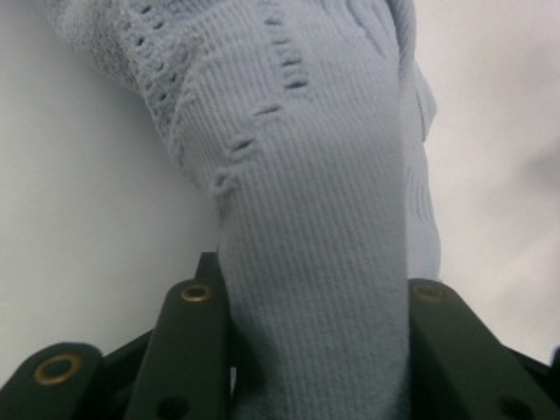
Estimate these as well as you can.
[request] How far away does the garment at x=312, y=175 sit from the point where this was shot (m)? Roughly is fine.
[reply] about 0.07 m
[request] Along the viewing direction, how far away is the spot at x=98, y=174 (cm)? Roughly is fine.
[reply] about 15 cm
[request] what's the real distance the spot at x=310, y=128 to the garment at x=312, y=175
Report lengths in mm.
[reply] about 9 mm
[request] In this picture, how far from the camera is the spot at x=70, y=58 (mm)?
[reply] about 153 mm
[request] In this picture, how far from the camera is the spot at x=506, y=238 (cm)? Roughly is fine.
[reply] about 25 cm
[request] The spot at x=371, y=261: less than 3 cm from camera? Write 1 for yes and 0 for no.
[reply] 0
